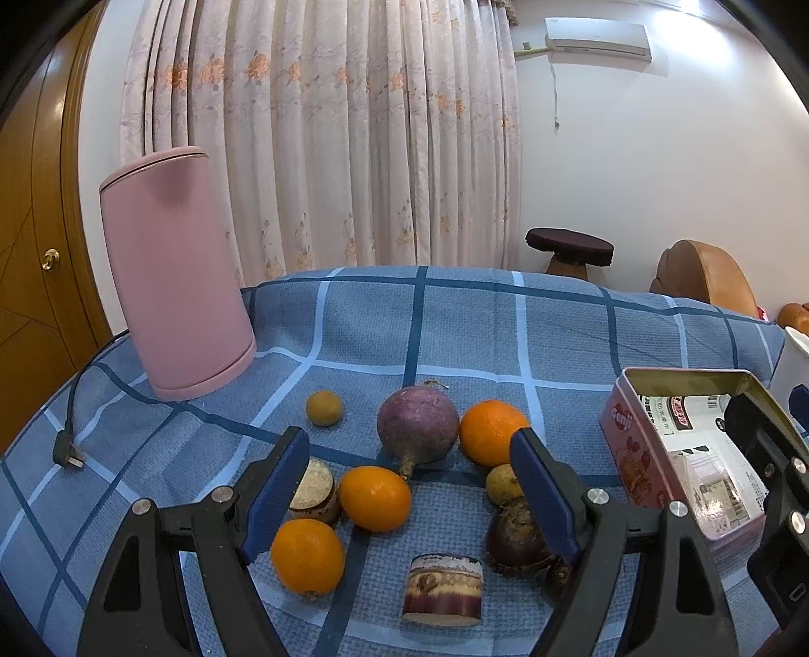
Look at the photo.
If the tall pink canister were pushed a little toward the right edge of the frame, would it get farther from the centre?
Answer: No.
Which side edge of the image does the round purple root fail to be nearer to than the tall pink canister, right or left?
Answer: Left.
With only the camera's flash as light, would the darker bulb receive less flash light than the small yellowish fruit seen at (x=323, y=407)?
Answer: No.
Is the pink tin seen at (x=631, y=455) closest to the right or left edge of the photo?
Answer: Right.
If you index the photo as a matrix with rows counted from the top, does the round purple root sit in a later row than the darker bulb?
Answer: No.
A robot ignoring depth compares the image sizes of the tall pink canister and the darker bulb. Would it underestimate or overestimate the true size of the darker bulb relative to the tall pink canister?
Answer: Overestimate.
